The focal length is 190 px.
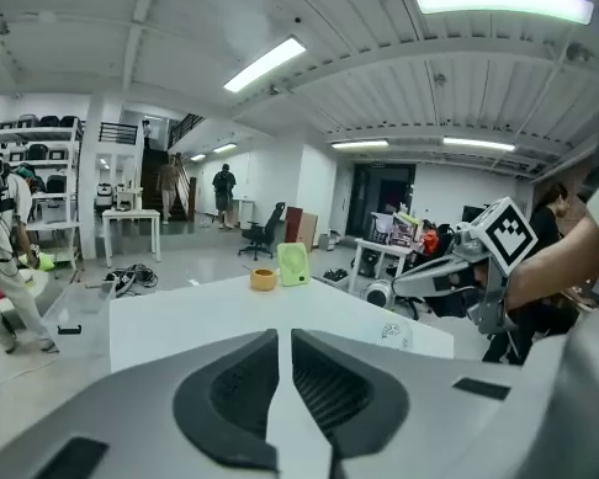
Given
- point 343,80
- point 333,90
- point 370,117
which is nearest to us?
point 343,80

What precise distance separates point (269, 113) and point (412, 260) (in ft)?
11.674

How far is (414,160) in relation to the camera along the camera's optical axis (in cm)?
418.5

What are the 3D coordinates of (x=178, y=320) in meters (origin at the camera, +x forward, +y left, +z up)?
(0.372, 0.289, -0.198)

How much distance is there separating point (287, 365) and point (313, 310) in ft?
0.752

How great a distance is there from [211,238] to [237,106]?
8.631 feet

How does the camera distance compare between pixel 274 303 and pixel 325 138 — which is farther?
pixel 325 138

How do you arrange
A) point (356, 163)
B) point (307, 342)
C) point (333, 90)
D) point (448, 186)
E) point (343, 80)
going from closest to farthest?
point (307, 342) < point (343, 80) < point (333, 90) < point (448, 186) < point (356, 163)

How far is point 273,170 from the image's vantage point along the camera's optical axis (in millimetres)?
4138

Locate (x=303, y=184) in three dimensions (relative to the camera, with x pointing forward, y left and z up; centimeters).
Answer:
(393.3, -10.3, 119.9)

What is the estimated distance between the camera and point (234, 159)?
4713 mm

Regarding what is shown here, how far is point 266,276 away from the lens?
609mm

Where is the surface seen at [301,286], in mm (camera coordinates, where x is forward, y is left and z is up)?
(695, -8, -178)

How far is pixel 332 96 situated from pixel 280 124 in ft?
5.056

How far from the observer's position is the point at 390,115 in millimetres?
2796

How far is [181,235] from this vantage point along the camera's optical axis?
3149 mm

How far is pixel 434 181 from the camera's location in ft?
13.559

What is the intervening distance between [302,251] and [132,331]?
611 millimetres

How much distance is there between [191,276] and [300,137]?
336.1 cm

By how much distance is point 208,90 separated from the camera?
2.347 metres

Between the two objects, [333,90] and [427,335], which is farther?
[333,90]

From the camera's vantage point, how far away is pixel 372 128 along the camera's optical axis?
3414mm

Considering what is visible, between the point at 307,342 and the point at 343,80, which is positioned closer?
the point at 307,342
